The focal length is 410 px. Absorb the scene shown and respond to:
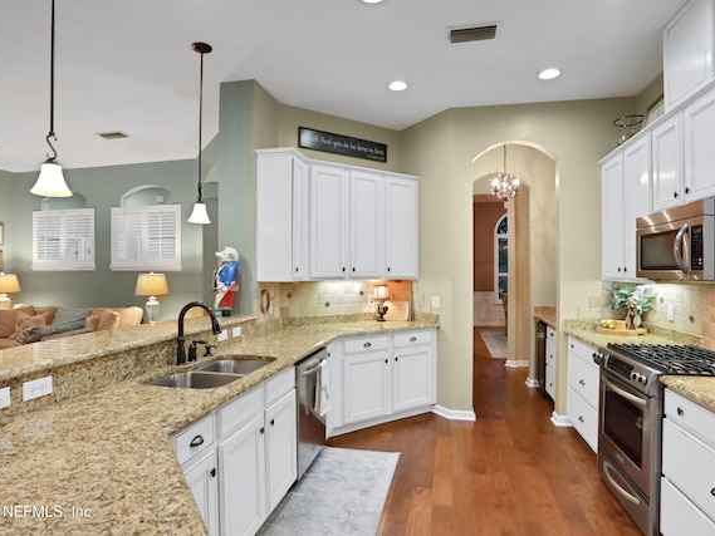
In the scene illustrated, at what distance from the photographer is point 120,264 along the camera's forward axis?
265 inches

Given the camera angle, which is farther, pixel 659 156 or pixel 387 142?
pixel 387 142

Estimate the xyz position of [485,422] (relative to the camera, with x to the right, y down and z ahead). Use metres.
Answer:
(1.23, 1.49, 4.00)

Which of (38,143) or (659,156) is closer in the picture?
(659,156)

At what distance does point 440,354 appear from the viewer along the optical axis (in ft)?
13.7

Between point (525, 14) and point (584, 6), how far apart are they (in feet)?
1.08

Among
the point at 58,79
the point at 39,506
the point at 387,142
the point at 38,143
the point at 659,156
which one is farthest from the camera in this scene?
the point at 38,143

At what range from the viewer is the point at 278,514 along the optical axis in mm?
2496

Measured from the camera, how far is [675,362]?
2.35 m

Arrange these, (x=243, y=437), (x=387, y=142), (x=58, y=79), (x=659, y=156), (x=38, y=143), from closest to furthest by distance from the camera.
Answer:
(x=243, y=437) < (x=659, y=156) < (x=58, y=79) < (x=387, y=142) < (x=38, y=143)

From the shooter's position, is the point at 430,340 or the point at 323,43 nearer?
the point at 323,43

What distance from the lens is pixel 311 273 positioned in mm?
3704

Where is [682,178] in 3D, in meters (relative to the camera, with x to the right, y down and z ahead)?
(1.90, -0.52, 2.43)

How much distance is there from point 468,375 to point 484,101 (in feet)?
8.68

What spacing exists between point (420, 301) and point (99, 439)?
337 centimetres

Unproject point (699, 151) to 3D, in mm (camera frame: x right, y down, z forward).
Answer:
(1860, -636, 2269)

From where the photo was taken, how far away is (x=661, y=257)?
2595mm

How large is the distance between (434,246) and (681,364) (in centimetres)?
232

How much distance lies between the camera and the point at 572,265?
12.6 feet

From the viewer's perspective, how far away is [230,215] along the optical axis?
347 centimetres

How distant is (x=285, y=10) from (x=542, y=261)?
176 inches

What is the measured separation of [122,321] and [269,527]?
4.49 m

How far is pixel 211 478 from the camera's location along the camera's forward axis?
1768 mm
